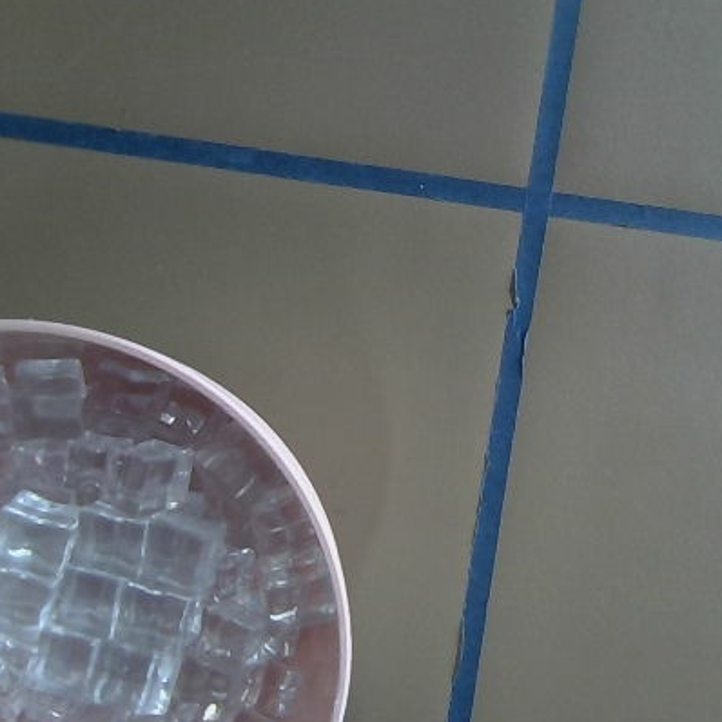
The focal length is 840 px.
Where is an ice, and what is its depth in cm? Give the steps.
Position in the image: (48, 392)
Edge pixels: (48, 360), (48, 436)
Size in pixels = 436 - 360 = 76 px
True size ≈ 2.7 cm
Depth = focal length * true size / size in pixels = 840 * 2.7 / 76 = 29.8 cm
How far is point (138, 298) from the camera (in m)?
0.345
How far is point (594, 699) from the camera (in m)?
0.365
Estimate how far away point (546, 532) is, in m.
0.357
